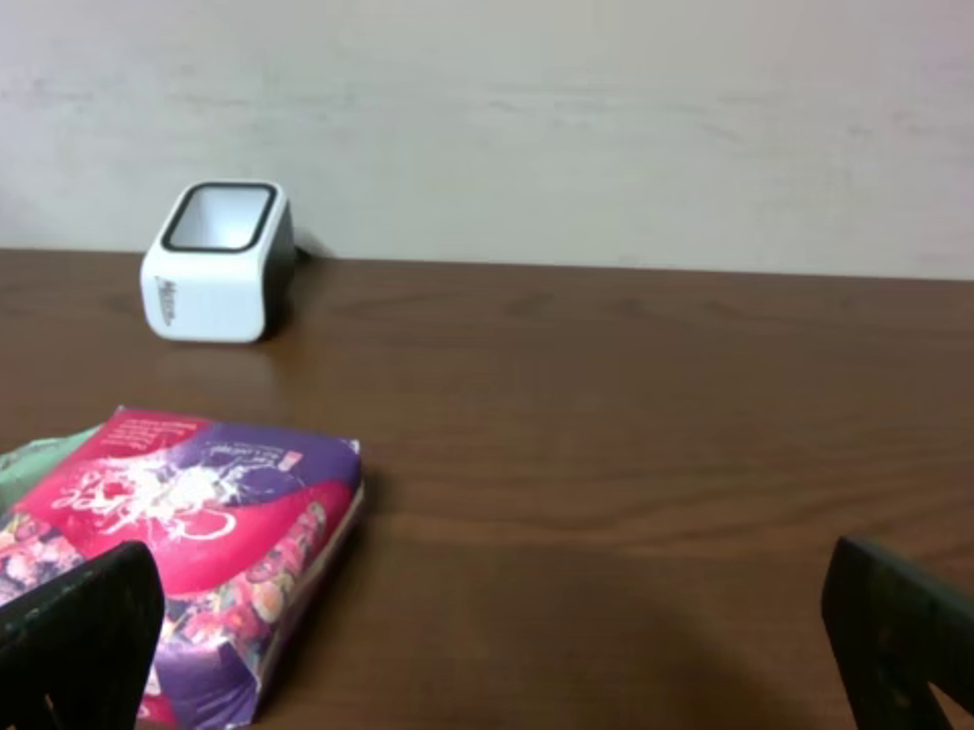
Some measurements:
Prompt: In the photo, does the white barcode scanner appear to the left of the hand?
Response: Yes

Prompt: Would the gripper still be short of the white barcode scanner after advancing 90 cm in the direction it points?
Response: No

